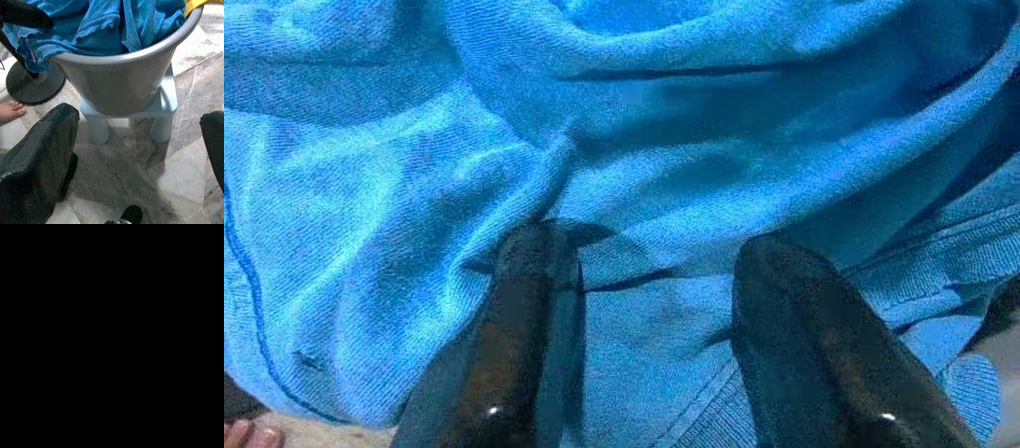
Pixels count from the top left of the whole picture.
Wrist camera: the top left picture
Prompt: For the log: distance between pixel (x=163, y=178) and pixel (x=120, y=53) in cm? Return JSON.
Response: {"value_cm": 61.2}

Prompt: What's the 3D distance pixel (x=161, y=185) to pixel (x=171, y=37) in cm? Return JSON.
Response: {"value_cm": 62.9}

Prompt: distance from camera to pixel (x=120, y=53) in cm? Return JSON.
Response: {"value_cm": 29.1}

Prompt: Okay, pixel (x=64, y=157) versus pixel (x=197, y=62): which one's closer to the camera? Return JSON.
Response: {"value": "pixel (x=64, y=157)"}

